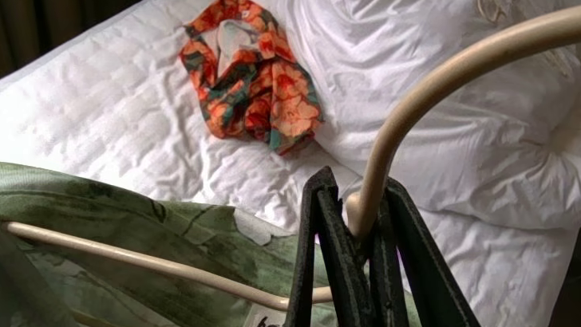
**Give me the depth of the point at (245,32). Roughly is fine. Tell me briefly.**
In this image, the depth of the point at (245,32) is roughly 118 cm.

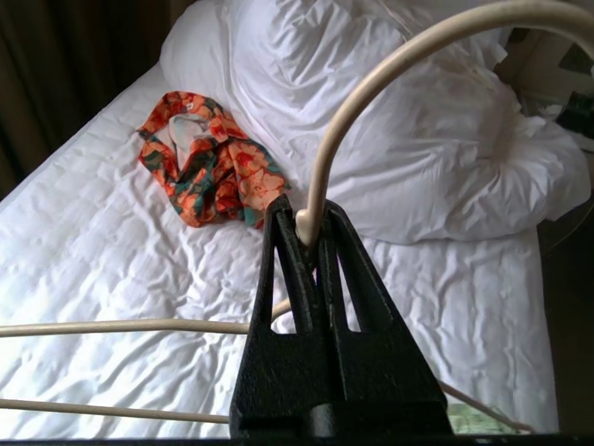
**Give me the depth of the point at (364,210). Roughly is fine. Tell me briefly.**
In this image, the depth of the point at (364,210) is roughly 87 cm.

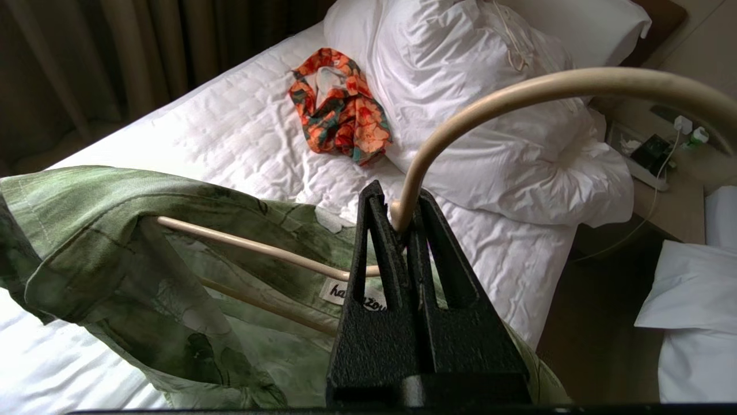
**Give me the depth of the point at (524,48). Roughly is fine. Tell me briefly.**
In this image, the depth of the point at (524,48) is roughly 105 cm.

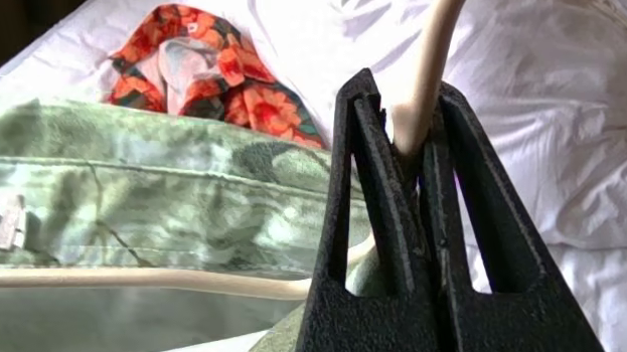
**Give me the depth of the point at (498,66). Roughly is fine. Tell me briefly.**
In this image, the depth of the point at (498,66) is roughly 88 cm.

